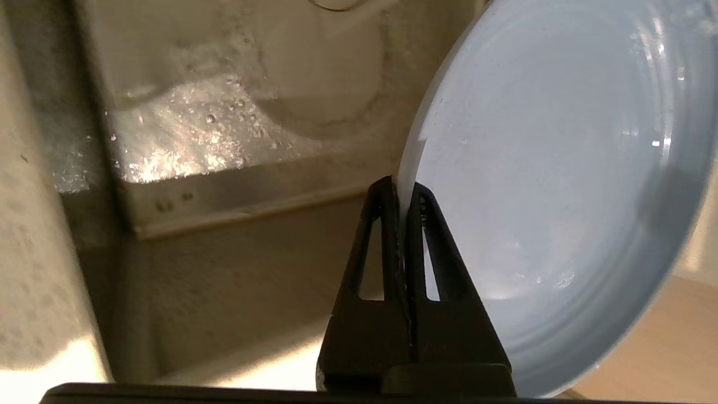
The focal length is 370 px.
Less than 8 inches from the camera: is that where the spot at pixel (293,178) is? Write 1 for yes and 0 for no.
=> 0
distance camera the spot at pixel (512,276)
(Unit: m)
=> 0.170 metres
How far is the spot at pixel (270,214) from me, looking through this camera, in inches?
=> 15.6 inches
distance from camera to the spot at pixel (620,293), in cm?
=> 19.0 centimetres
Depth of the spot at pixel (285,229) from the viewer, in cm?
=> 36.8 centimetres
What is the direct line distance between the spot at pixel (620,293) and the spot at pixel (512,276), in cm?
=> 7.0 centimetres
